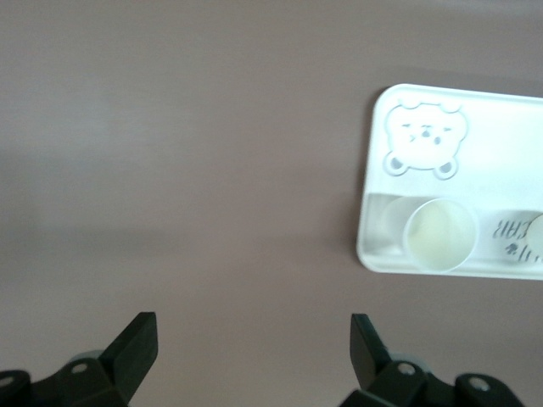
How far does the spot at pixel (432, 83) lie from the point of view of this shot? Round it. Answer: 38 centimetres
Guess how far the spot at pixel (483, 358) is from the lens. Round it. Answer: 44 centimetres
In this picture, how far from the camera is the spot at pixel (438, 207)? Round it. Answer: 39 centimetres
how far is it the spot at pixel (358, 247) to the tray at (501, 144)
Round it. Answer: 21 centimetres
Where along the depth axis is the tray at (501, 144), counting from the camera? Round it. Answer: 40 centimetres
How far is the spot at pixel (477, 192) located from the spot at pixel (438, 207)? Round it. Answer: 6 centimetres
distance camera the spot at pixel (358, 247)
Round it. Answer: 40 centimetres
